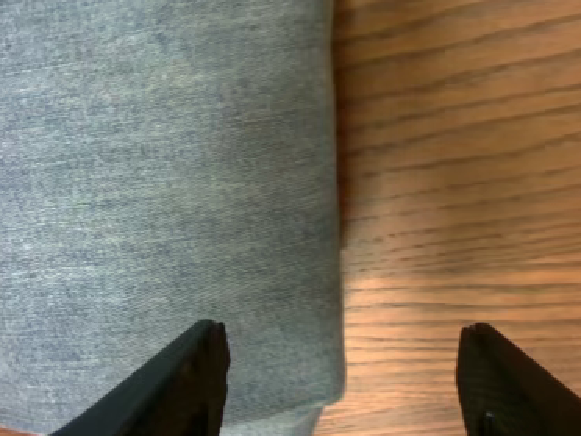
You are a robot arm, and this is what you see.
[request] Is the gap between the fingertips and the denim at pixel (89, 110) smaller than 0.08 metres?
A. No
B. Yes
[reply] A
